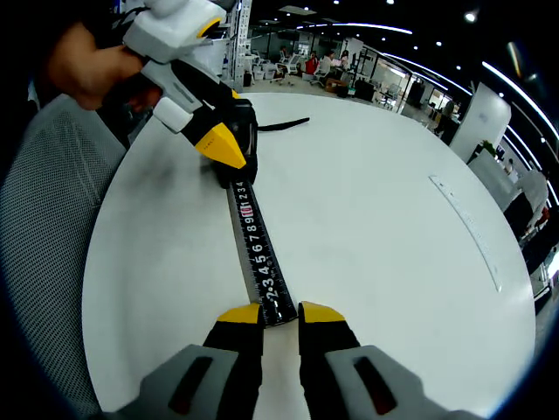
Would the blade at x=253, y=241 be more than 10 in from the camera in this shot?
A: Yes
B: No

B

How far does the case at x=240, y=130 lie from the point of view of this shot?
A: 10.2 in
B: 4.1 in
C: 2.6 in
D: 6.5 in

D

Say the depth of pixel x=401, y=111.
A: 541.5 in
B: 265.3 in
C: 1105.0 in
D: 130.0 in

D

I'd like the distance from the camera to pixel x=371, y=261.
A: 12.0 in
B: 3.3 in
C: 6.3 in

C

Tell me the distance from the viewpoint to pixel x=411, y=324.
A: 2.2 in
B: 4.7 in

B

